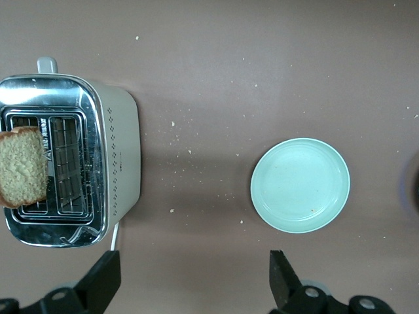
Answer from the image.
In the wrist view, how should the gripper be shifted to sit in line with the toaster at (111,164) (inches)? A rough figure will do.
5 in left; 1 in up

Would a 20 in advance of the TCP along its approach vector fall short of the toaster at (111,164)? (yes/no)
no

